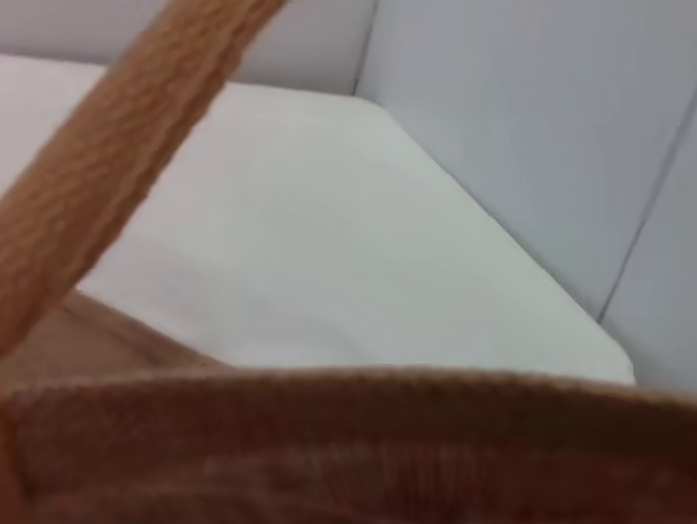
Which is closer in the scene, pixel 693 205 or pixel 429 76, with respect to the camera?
pixel 693 205

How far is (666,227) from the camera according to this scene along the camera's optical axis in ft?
1.621

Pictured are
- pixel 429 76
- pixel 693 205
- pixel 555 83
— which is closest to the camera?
pixel 693 205

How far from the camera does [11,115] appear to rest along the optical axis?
1.774 ft

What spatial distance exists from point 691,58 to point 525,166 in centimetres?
15.4

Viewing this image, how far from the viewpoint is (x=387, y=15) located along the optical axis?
79.4cm

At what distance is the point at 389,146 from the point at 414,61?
3.84 inches

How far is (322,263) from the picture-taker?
49.2 centimetres

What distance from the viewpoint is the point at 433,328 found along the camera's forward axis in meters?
0.458

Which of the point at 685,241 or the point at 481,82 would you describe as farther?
the point at 481,82

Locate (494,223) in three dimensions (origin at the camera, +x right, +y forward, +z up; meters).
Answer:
(0.099, 0.604, 0.026)

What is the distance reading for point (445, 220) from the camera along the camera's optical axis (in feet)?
1.927

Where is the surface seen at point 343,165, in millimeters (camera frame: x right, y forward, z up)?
(-4, 630, 68)

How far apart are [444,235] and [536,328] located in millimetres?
103

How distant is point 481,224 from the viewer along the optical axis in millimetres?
595

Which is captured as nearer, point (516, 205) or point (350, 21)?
point (516, 205)

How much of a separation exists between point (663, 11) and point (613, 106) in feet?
0.202

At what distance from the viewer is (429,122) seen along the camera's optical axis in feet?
2.385

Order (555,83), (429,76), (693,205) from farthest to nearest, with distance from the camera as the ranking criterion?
(429,76)
(555,83)
(693,205)

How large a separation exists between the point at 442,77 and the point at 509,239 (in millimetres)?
182

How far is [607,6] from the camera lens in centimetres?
53.6

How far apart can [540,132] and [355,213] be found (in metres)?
0.140

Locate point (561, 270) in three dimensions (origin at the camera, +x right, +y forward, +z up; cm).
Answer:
(13.6, 56.5, -0.6)
